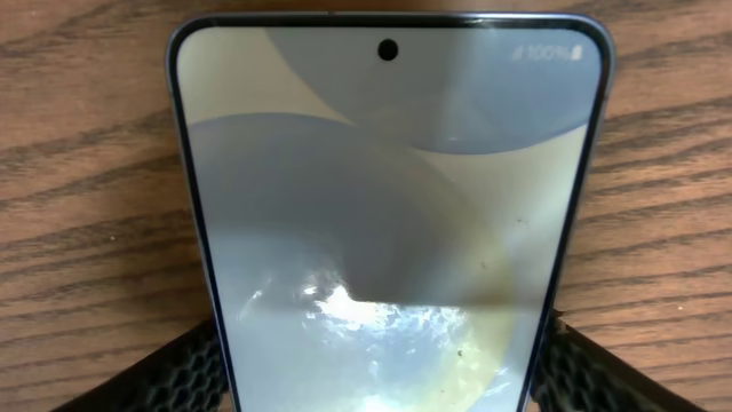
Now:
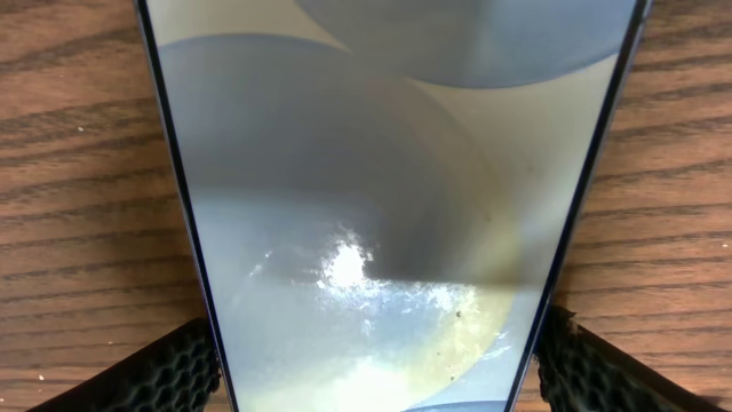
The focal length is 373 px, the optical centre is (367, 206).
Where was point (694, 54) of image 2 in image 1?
[626, 160]
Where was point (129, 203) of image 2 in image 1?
[152, 295]
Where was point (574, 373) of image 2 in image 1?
on the gripper
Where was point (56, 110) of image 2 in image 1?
[92, 224]
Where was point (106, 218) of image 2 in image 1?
[131, 308]
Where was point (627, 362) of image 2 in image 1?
on the gripper
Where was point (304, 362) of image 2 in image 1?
out of view
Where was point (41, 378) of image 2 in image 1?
out of view
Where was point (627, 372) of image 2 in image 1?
on the gripper
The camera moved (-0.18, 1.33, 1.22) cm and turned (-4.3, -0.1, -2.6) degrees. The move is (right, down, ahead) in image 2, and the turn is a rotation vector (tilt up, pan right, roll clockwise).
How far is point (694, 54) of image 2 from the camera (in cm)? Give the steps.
Match in image 1: (626, 160)
Lens distortion: small
Corrected for the turn = (626, 160) rotated by (4.3, 0.1, 2.6) degrees = (632, 143)
Disparity in y = 143 - 54 = 89 px
Pixels from centre = 143 - 206 = -63 px
Depth = (focal length * move down - pixels from centre * move ahead) / disparity = (373 * 1.33 - (-63) * 1.22) / 89 = (496.09 - (-76.86)) / 89 = 572.95 / 89 = 6.4 cm
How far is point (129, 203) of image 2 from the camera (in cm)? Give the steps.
Match in image 1: (152, 295)
Lens distortion: small
Corrected for the turn = (152, 295) rotated by (4.3, 0.1, 2.6) degrees = (153, 256)
Disparity in y = 256 - 203 = 53 px
Pixels from centre = 256 - 206 = 50 px
Depth = (focal length * move down - pixels from centre * move ahead) / disparity = (373 * 1.33 - 50 * 1.22) / 53 = (496.09 - 61) / 53 = 435.09 / 53 = 8.2 cm
